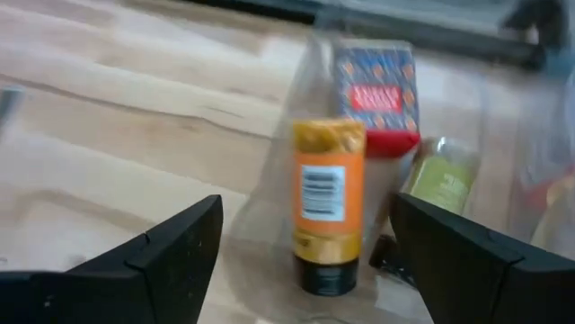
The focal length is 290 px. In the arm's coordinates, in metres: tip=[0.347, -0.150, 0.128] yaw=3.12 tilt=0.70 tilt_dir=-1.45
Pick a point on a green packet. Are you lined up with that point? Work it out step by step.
Green packet: pixel (438, 180)
Where the gripper would land if it went straight down: (316, 231)
Gap right in the image ≈ 0.086 m
Gap up in the image ≈ 0.037 m
Image right, in the arm's axes = (cos(yaw), sin(yaw)) = (cos(3.12), sin(3.12)) = (-1.000, 0.022)
Image up, in the arm's axes = (-sin(yaw), cos(yaw)) = (-0.022, -1.000)
Move = gap right × image right + gap up × image up = 0.086 × (-1.000, 0.022) + 0.037 × (-0.022, -1.000) = (-0.087, -0.035) m
Goal = tip + move = (0.347, -0.150) + (-0.087, -0.035) = (0.260, -0.185) m
Distance to move = √((-0.087)² + (-0.035)²) = 0.094 m
Lined up (within 0.02 m)? 0.094 ≥ 0.02, so no
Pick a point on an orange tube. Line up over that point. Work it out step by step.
Orange tube: pixel (328, 202)
Where the gripper would land if it went straight down: (316, 231)
Gap right in the image ≈ 0.008 m
Gap up in the image ≈ 0.016 m
Image right, in the arm's axes = (cos(yaw), sin(yaw)) = (cos(3.12), sin(3.12)) = (-1.000, 0.022)
Image up, in the arm's axes = (-sin(yaw), cos(yaw)) = (-0.022, -1.000)
Move = gap right × image right + gap up × image up = 0.008 × (-1.000, 0.022) + 0.016 × (-0.022, -1.000) = (-0.008, -0.016) m
Goal = tip + move = (0.347, -0.150) + (-0.008, -0.016) = (0.339, -0.166) m
Distance to move = √((-0.008)² + (-0.016)²) = 0.018 m
Lined up before the move (within 0.02 m)? 0.018 < 0.02, so yes
